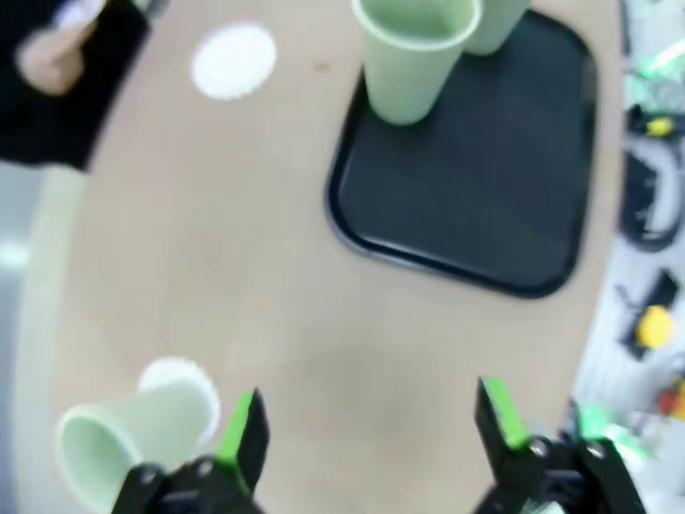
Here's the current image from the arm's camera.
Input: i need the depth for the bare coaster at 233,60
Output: Looks like 0.390 m.
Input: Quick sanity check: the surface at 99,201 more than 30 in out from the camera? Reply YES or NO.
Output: NO
